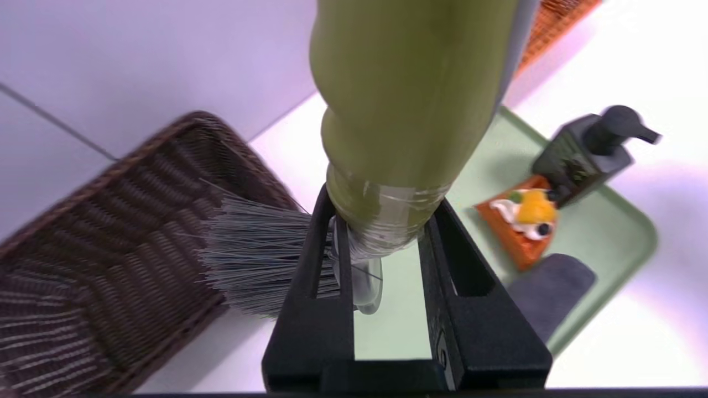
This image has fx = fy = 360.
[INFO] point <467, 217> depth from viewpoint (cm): 42.2
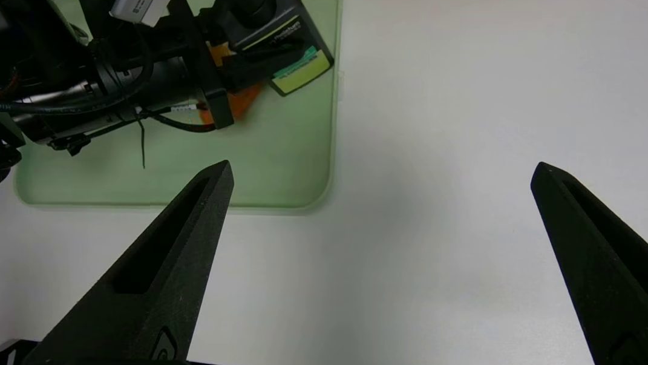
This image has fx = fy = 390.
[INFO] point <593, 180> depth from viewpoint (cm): 30.1
